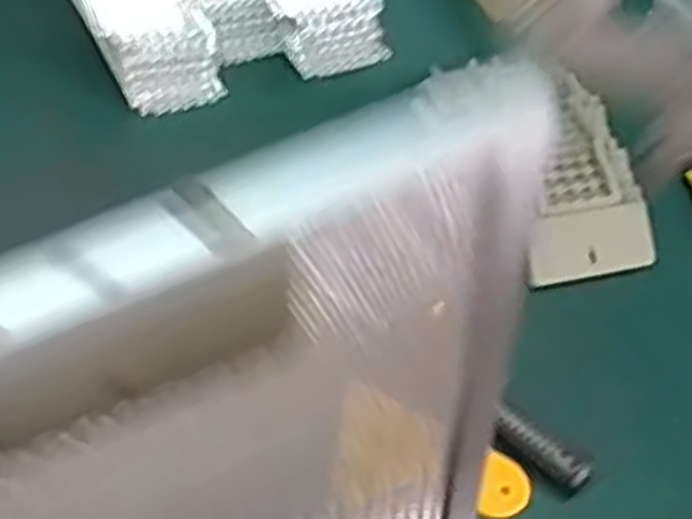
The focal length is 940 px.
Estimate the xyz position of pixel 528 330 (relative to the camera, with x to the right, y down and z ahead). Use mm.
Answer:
(113, 46, 612)

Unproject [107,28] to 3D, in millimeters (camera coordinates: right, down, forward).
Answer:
(-171, -165, 668)

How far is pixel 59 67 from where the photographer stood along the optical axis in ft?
2.317

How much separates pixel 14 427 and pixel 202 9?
0.577 meters

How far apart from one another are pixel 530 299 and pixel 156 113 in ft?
0.975

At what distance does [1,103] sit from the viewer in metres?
0.677

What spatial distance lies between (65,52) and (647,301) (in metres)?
0.456

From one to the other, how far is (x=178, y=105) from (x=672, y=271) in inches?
14.04

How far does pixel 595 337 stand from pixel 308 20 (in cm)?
31.8

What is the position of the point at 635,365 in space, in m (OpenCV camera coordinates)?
(0.176, 0.066, 0.603)

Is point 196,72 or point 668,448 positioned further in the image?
point 196,72

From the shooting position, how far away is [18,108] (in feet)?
2.220

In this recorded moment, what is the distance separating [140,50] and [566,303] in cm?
34.0

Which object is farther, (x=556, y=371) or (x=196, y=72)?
(x=196, y=72)

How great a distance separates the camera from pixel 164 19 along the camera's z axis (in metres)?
0.686

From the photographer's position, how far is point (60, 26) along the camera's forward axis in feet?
2.419

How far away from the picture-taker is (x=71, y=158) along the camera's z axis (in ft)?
2.145

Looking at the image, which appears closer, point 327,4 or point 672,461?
point 672,461

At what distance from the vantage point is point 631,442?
589 mm

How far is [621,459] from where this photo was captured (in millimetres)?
587

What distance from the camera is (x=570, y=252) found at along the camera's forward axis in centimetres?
61.7
